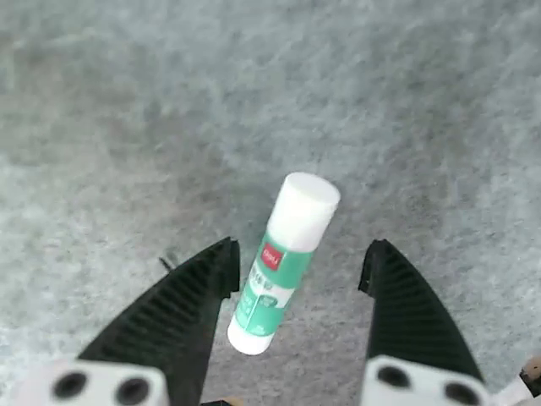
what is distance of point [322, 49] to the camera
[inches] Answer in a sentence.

The camera is separated from point [322, 49] by 4.4 in.

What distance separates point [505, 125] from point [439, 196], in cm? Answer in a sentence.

Point [439, 196] lies at a distance from point [505, 125] of about 3.2 cm.

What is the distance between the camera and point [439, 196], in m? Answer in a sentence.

Measured from the camera, point [439, 196] is 0.146 m away.

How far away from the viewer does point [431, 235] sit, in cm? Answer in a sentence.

The camera sees point [431, 235] at a depth of 15.6 cm.

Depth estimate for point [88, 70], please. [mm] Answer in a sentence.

In camera coordinates, point [88, 70] has a depth of 109 mm.

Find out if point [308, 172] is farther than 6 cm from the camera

yes

